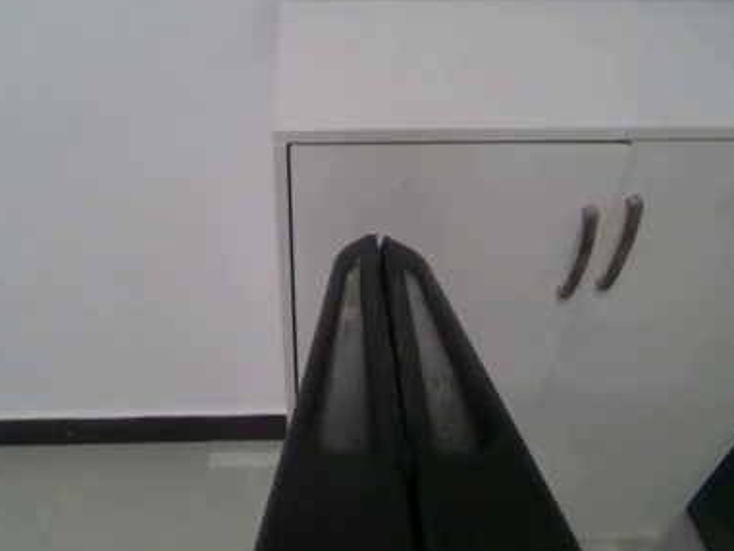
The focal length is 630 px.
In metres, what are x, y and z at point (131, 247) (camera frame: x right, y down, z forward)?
(-0.288, -0.034, 0.760)

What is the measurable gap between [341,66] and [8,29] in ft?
1.15

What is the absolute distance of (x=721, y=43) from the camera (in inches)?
21.50

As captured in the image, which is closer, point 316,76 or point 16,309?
point 316,76

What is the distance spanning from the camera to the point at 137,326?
33.43 inches

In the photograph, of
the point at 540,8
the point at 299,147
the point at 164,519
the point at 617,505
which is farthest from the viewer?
the point at 164,519

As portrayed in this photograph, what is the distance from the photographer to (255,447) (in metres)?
1.02

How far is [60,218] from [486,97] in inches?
20.80

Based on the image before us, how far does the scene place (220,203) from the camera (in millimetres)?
730

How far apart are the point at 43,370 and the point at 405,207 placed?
699 mm

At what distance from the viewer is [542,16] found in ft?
1.89

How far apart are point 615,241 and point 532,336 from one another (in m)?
0.11

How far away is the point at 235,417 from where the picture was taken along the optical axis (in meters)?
0.99

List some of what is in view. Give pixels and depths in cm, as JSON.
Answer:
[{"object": "handles", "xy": [588, 249], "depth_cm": 47.1}]

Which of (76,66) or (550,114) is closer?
(550,114)

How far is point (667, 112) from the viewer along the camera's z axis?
0.44 metres

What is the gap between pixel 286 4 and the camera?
58.1 cm

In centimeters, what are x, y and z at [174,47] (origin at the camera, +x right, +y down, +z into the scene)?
(-18.8, -22.3, 61.1)
